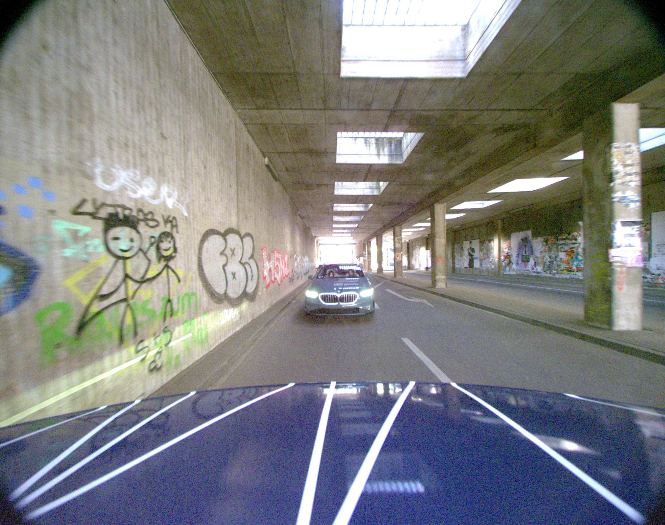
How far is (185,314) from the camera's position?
337cm

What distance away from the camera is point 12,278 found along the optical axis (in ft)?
5.11

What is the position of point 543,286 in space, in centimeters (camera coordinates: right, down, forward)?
(1190, 125, 1329)

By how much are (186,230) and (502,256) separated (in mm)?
21370

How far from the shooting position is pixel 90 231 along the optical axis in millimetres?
2066

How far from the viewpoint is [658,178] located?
367 inches

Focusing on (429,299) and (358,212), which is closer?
(429,299)

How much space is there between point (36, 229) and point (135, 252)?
0.86 metres

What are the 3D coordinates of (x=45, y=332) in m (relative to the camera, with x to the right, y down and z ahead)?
(-2.13, 0.50, 1.72)

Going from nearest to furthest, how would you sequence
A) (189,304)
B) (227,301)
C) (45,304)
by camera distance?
(45,304) → (189,304) → (227,301)

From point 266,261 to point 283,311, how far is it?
1.78 m

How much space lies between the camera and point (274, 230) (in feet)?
28.9

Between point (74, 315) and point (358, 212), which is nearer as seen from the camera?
point (74, 315)

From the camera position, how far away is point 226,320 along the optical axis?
463cm

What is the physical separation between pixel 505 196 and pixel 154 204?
14.8m

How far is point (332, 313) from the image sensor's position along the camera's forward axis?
5.63 m

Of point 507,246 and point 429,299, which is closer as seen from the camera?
point 429,299

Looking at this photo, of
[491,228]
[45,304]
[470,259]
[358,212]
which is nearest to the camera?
[45,304]

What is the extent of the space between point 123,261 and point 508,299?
11248 millimetres

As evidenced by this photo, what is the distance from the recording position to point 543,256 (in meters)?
14.7

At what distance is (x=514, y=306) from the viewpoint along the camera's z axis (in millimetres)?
7148

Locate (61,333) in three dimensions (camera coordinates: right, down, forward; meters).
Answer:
(-2.13, 0.53, 1.83)

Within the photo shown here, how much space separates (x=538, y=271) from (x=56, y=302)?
20362 mm
